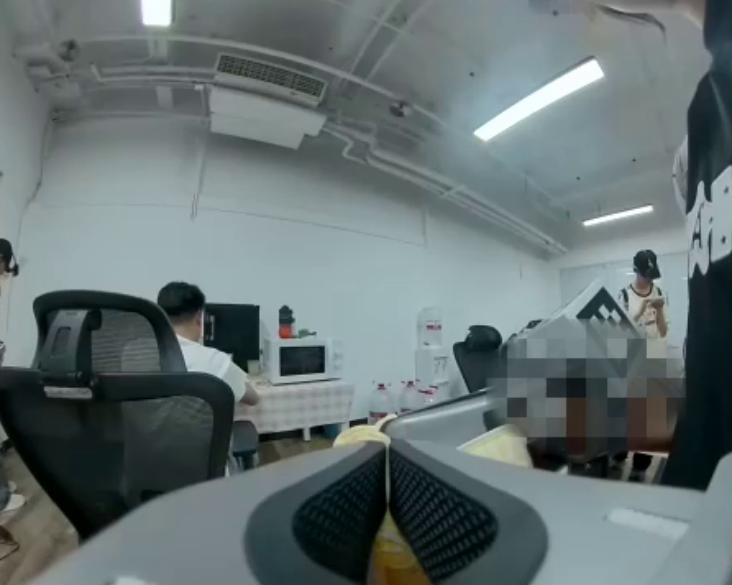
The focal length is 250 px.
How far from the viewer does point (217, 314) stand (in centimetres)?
160.2

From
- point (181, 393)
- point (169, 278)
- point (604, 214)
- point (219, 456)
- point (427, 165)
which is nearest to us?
point (181, 393)

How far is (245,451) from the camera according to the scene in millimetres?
625

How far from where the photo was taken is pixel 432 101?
235.6 centimetres

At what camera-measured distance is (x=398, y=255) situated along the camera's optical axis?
116.99 inches

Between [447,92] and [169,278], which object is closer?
[169,278]

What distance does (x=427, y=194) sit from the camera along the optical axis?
3.306 m

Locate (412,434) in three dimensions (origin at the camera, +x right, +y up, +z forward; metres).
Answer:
(0.026, -0.080, 0.125)

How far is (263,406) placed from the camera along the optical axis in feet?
3.754

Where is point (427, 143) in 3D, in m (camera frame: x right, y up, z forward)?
(0.751, 1.910, 2.886)

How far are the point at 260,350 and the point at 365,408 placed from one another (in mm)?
1429

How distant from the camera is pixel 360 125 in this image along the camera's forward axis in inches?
90.05

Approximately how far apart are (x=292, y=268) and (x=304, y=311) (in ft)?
1.418

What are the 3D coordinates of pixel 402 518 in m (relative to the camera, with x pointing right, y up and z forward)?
(0.014, -0.094, 0.078)

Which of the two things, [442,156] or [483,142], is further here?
[442,156]

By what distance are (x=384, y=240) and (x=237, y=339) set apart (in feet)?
6.366

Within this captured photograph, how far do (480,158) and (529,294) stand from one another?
9.361 ft

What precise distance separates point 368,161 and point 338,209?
0.595 metres

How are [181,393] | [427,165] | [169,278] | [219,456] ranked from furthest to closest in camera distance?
[427,165] > [169,278] > [219,456] > [181,393]

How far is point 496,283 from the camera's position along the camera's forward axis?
12.664 ft

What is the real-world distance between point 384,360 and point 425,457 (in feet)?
9.019

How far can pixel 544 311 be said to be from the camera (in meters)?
4.656

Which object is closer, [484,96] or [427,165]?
[484,96]
